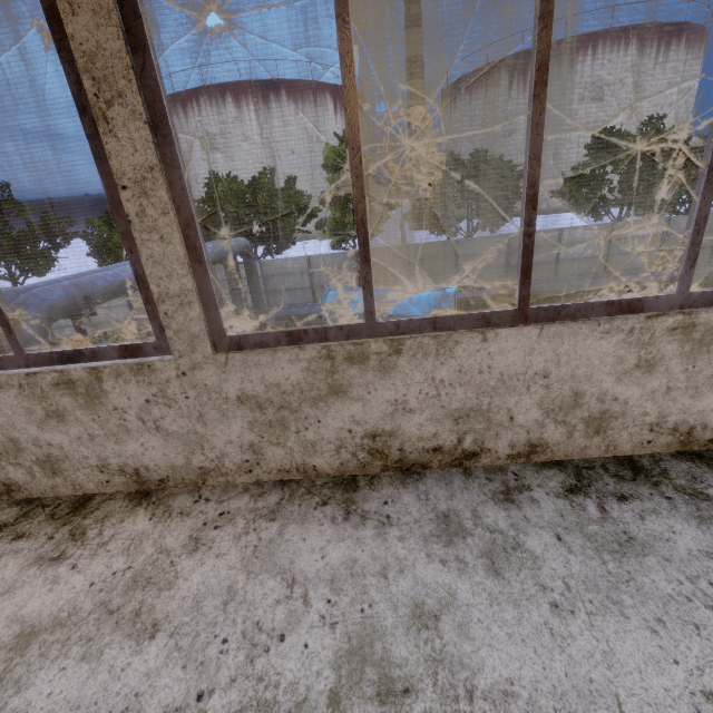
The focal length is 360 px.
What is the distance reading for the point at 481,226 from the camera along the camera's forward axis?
25.1 m

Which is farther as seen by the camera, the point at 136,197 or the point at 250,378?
the point at 250,378

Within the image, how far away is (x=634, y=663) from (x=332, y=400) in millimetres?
1432

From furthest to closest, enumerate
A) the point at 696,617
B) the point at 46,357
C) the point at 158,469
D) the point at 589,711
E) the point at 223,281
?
the point at 223,281 → the point at 158,469 → the point at 46,357 → the point at 696,617 → the point at 589,711

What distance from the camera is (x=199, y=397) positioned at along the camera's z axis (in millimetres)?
1850

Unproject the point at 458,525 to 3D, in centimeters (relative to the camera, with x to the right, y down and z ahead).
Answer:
(47, 78, 165)

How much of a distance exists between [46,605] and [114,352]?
111cm

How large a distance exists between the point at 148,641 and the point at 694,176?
103 ft

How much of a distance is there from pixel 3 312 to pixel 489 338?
2334mm

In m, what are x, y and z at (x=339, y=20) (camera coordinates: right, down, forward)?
(-0.06, -1.20, 1.27)

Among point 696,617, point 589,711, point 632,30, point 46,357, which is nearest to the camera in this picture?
point 589,711

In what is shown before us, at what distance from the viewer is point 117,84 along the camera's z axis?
1332 mm

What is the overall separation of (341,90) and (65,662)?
9781cm

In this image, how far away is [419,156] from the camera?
70.8 metres

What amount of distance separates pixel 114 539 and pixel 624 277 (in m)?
22.9

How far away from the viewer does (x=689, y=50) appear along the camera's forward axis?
6806 centimetres

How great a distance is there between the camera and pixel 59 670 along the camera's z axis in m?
1.27

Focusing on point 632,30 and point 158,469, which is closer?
point 158,469

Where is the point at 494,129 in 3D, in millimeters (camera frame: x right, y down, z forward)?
(30320, -49961, 78562)

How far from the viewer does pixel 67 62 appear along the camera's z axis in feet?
4.36

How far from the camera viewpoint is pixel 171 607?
1.43 m

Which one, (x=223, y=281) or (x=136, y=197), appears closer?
(x=136, y=197)

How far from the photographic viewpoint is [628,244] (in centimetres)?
2050
